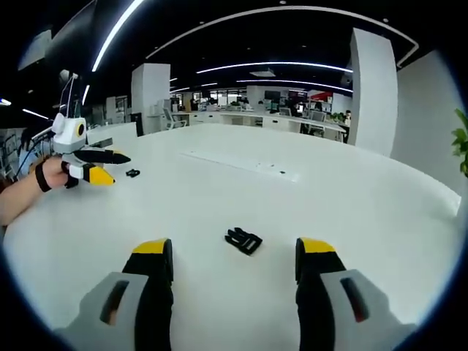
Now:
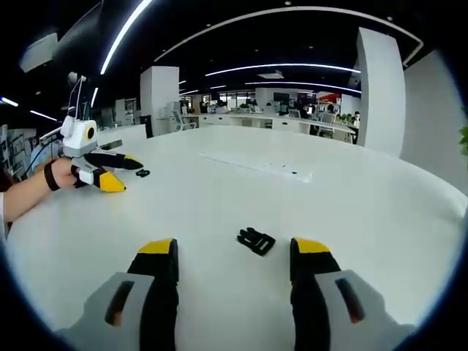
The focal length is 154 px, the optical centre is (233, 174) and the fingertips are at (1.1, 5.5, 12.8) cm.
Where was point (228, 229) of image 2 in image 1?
[216, 230]
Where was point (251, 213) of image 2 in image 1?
[239, 214]
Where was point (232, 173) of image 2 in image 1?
[221, 173]
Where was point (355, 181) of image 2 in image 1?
[345, 181]
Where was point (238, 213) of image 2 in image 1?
[226, 214]
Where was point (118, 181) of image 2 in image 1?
[108, 175]
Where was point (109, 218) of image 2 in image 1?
[101, 218]
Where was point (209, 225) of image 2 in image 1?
[199, 225]
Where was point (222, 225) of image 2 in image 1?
[211, 226]
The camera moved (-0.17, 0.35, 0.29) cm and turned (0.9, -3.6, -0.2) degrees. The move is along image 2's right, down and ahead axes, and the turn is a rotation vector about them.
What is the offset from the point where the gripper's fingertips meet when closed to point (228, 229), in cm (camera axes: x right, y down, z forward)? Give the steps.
Match in image 1: (216, 230)
Lens distortion: small
Corrected for the turn = (216, 230) rotated by (-0.9, 3.6, 0.2) degrees = (225, 232)
Parallax in x = 225 - 228 = -3 px, too small to triangulate
Depth by eye: about 14.6 cm
Right of the camera: about -0.5 cm
Down from the camera: about 5.5 cm
From the fingertips = (right, down, depth) - fingertips = (-0.5, 5.5, 14.6) - (1.1, 5.5, 12.8) = (-1.6, 0.0, 1.8) cm
Between the fingers? no
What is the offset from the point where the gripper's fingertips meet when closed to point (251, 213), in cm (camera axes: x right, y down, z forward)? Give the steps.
Match in image 1: (239, 214)
Lens distortion: small
Corrected for the turn = (239, 214) rotated by (-0.9, 3.6, 0.2) degrees = (249, 217)
Parallax in y = 217 - 213 = 4 px, too small to triangulate
Depth by eye: about 16.9 cm
Right of the camera = (x - centre x) * depth / focal length = (251 - 233) * 16.9 / 154 = 2.0 cm
Down from the camera = (y - centre y) * depth / focal length = (213 - 174) * 16.9 / 154 = 4.3 cm
From the fingertips = (right, down, depth) - fingertips = (2.0, 4.3, 16.9) - (1.1, 5.5, 12.8) = (0.9, -1.2, 4.1) cm
Between the fingers? no
